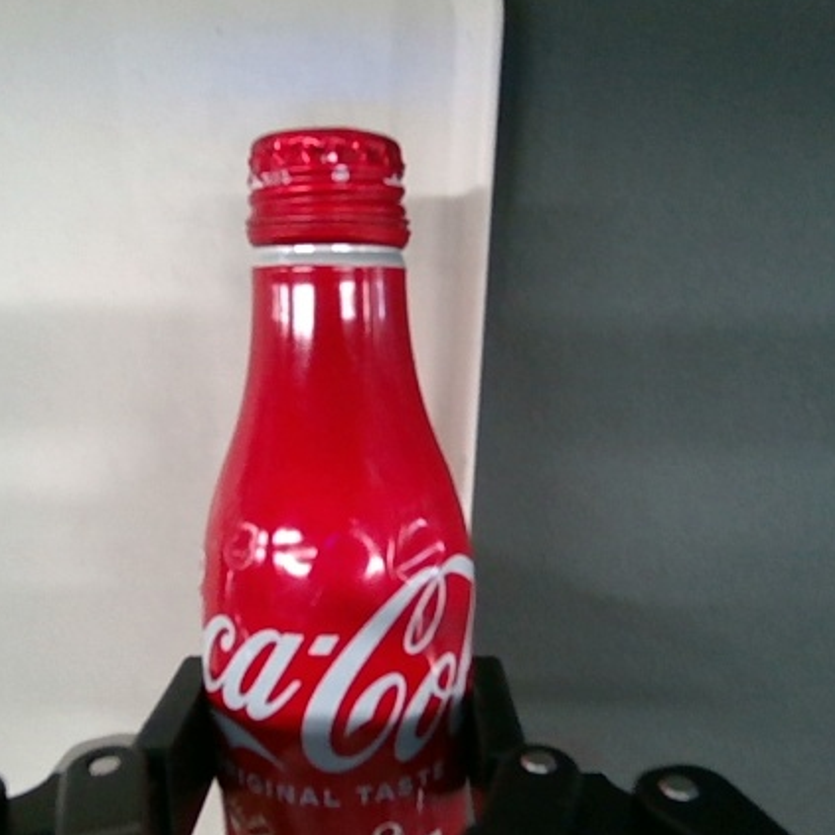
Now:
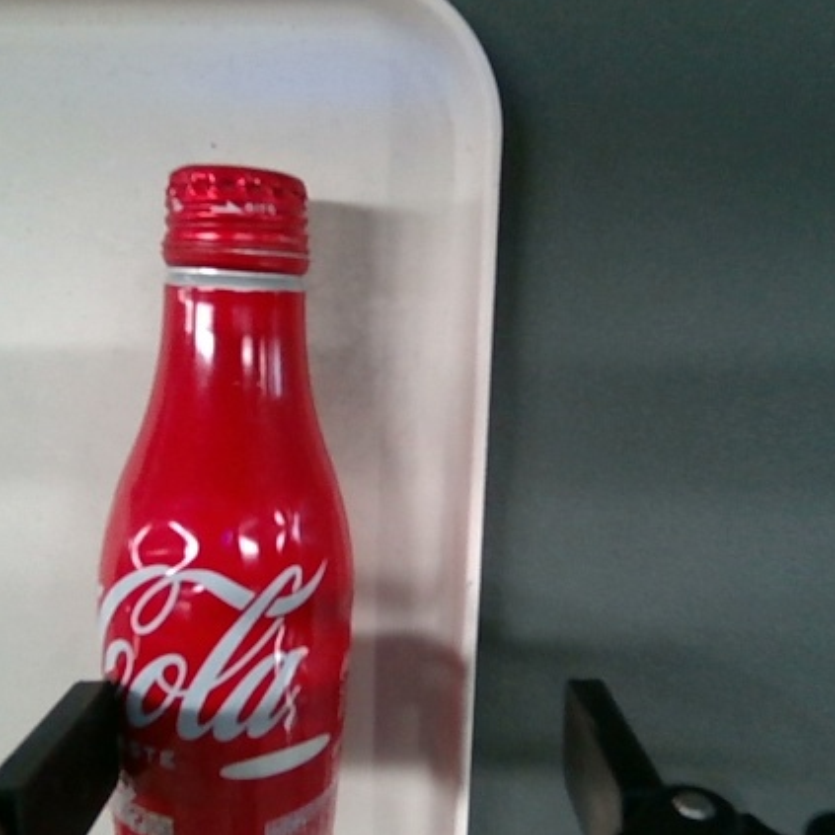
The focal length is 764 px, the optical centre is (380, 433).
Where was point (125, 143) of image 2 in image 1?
[132, 26]
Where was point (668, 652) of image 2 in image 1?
[647, 532]
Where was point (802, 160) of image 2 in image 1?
[791, 55]
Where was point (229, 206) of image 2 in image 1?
moved
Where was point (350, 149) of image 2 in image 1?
[354, 36]
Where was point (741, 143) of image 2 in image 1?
[733, 36]
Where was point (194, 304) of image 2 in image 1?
moved
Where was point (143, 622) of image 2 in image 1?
moved
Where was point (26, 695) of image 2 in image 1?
[38, 573]
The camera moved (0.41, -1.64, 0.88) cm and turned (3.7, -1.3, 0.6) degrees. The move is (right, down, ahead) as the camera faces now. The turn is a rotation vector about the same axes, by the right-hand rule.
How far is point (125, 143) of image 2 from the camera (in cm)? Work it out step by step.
Same point in image 1: (132, 26)
Lens distortion: small
Without the rotation = (132, 26) rotated by (-3.7, 1.3, -0.6) degrees = (155, 92)
Disparity in y = 92 - 143 = -51 px
Pixels from centre = 92 - 433 = -341 px
Depth = (focal length * move down - pixels from centre * move ahead) / disparity = (764 * (-1.64) - (-341) * 0.88) / (-51) = (-1252.96 - (-300.08)) / (-51) = -952.88 / (-51) = 18.7 cm
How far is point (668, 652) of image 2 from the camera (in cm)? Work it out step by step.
Same point in image 1: (647, 532)
Lens distortion: small
Without the rotation = (647, 532) rotated by (-3.7, 1.3, -0.6) degrees = (671, 581)
Disparity in y = 581 - 652 = -71 px
Pixels from centre = 581 - 433 = 148 px
Depth = (focal length * move down - pixels from centre * move ahead) / disparity = (764 * (-1.64) - 148 * 0.88) / (-71) = (-1252.96 - 130.24) / (-71) = -1383.2 / (-71) = 19.5 cm
